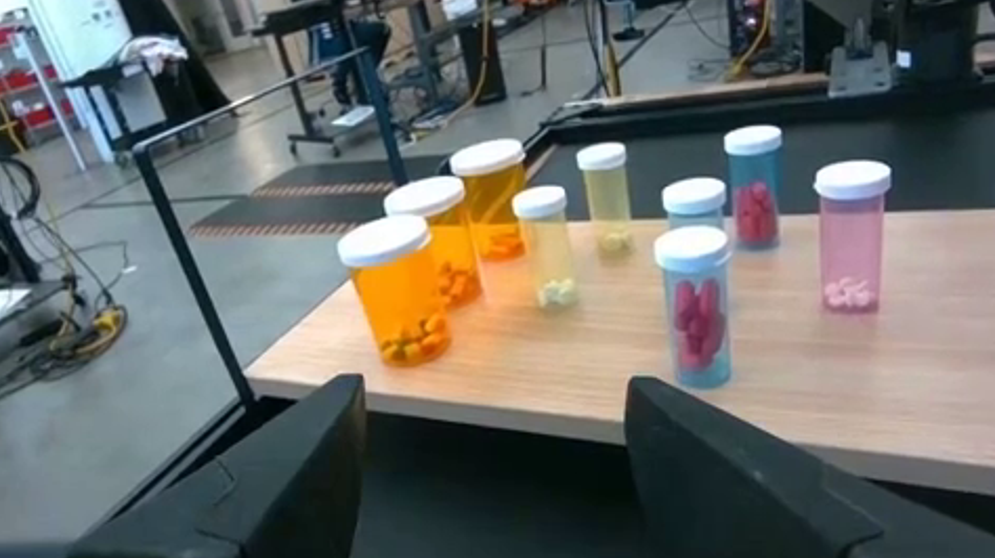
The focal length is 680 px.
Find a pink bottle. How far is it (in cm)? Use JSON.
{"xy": [853, 183], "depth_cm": 26.7}
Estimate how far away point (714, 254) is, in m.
0.251
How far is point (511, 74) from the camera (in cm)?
341.7
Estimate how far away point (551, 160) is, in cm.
66.5
